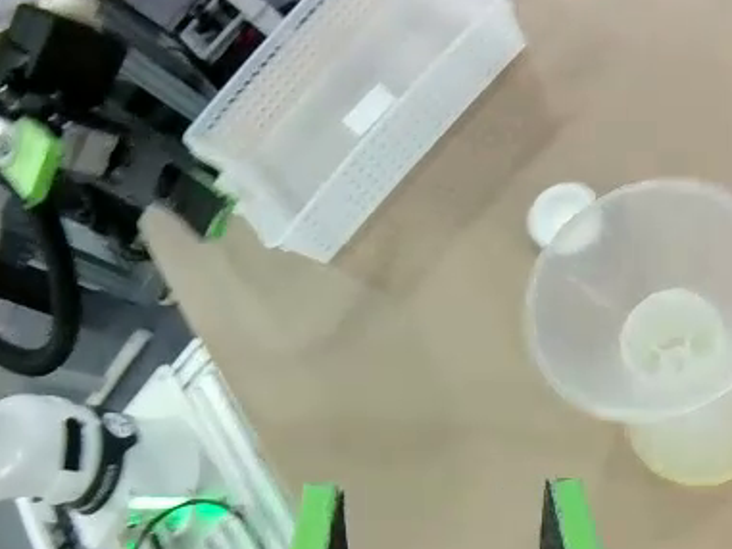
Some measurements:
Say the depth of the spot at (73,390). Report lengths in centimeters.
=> 214.1 centimeters
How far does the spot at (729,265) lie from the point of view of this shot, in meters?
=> 0.251 meters
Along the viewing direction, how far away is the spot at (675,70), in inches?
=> 19.9 inches
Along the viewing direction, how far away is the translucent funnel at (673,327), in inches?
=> 11.2 inches
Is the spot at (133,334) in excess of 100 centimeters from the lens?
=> Yes
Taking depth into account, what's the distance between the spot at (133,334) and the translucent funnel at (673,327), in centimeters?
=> 208.0 centimeters
